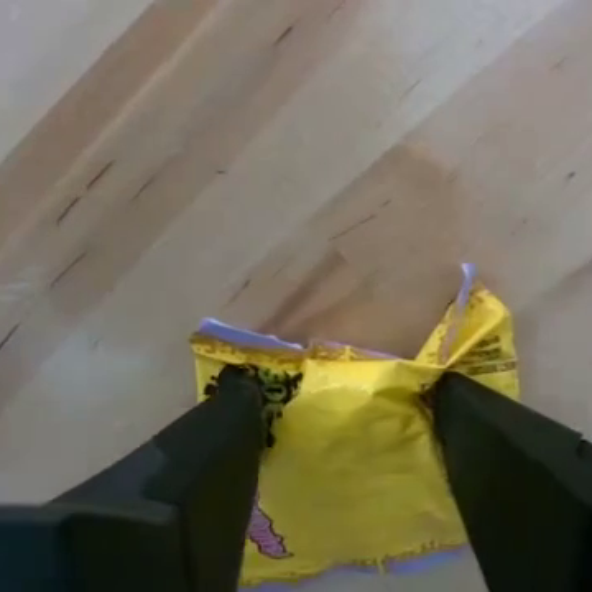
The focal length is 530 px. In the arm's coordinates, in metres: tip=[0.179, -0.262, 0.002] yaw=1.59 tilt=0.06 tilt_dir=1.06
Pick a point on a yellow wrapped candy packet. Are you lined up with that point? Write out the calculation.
Yellow wrapped candy packet: pixel (347, 438)
Where the gripper would land: (351, 394)
Error right in the picture ≈ -0.002 m
Error up in the picture ≈ -0.004 m
Picture right, in the arm's axes = (cos(yaw), sin(yaw)) = (cos(1.59), sin(1.59)) = (-0.019, 1.000)
Picture up, in the arm's axes = (-sin(yaw), cos(yaw)) = (-1.000, -0.019)
Move = error right × picture right + error up × picture up = -0.002 × (-0.019, 1.000) + (-0.004) × (-1.000, -0.019) = (0.004, -0.002) m
Goal = tip + move = (0.179, -0.262) + (0.004, -0.002) = (0.183, -0.264) m
Distance to move = √(0.004² + (-0.002)²) = 0.004 m
Lined up (within 0.02 m)? 0.004 < 0.02, so yes
